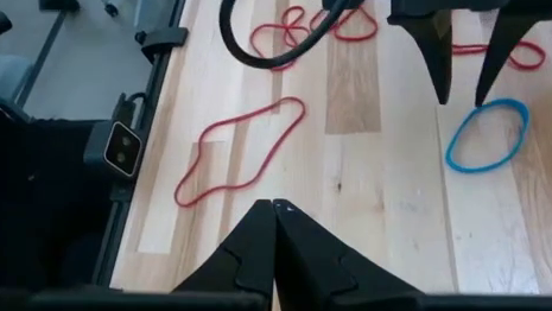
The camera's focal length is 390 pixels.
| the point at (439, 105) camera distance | 13 inches |
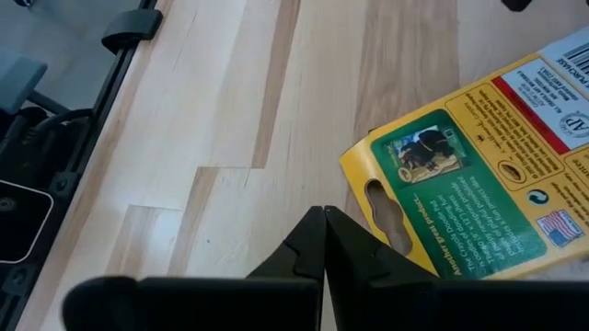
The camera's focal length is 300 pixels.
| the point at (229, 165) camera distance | 6 inches |
